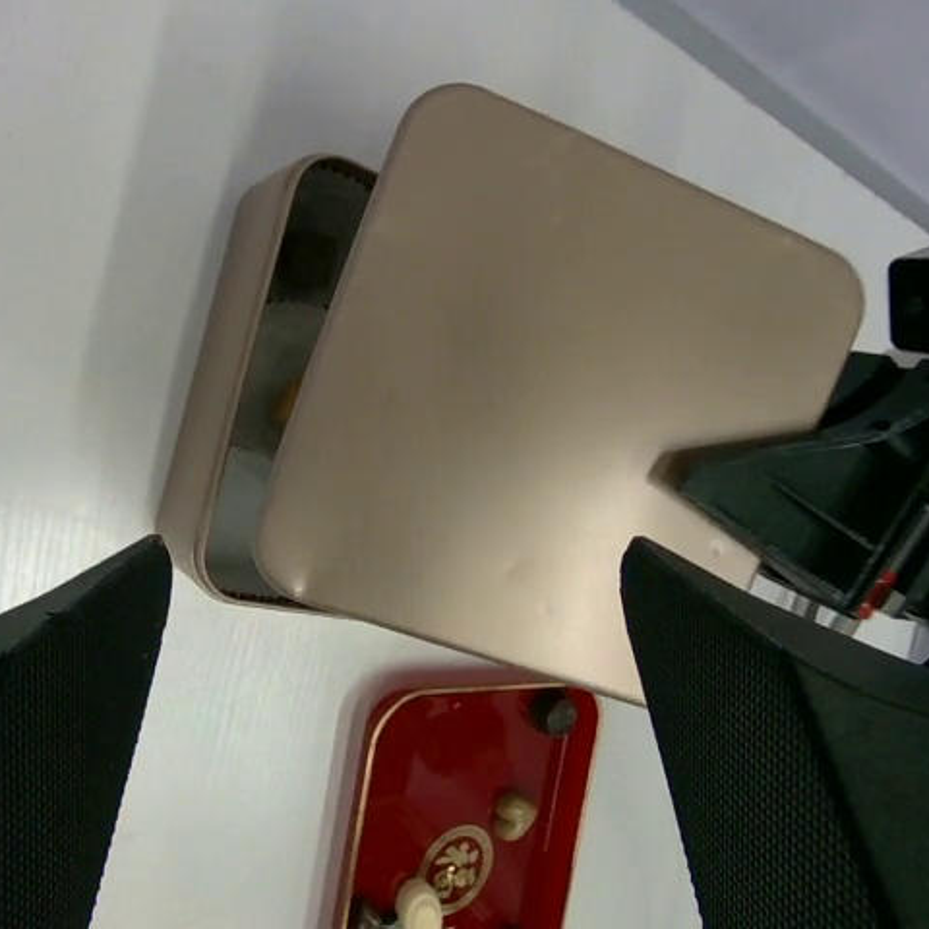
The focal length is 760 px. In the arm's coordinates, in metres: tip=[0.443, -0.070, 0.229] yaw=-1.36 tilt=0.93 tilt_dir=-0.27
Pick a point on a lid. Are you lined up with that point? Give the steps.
Lid: pixel (554, 314)
Spot straight below the gripper: (139, 477)
Offset right in the picture ≈ 0.106 m
Offset up in the picture ≈ 0.062 m
Picture right, in the arm's axes = (cos(yaw), sin(yaw)) = (cos(-1.36), sin(-1.36)) = (0.209, -0.978)
Picture up, in the arm's axes = (-sin(yaw), cos(yaw)) = (0.978, 0.209)
Move = offset right * picture right + offset up * picture up = 0.106 * (0.209, -0.978) + 0.062 * (0.978, 0.209) = (0.083, -0.091) m
New position = tip + move = (0.443, -0.070) + (0.083, -0.091) = (0.526, -0.161) m
Length of the move = sqrt(0.083^2 + (-0.091)^2) = 0.123 m
Lined up (within 0.02 m)? 0.123 >= 0.02, so no
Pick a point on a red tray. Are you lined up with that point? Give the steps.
Red tray: pixel (446, 749)
Spot straight below the gripper: (139, 477)
Offset right in the picture ≈ 0.166 m
Offset up in the picture ≈ -0.165 m
Picture right, in the arm's axes = (cos(yaw), sin(yaw)) = (cos(-1.36), sin(-1.36)) = (0.209, -0.978)
Picture up, in the arm's axes = (-sin(yaw), cos(yaw)) = (0.978, 0.209)
Move = offset right * picture right + offset up * picture up = 0.166 * (0.209, -0.978) + (-0.165) * (0.978, 0.209) = (-0.127, -0.197) m
New position = tip + move = (0.443, -0.070) + (-0.127, -0.197) = (0.316, -0.267) m
Length of the move = sqrt((-0.127)^2 + (-0.197)^2) = 0.234 m
Lined up (within 0.02 m)? 0.234 >= 0.02, so no
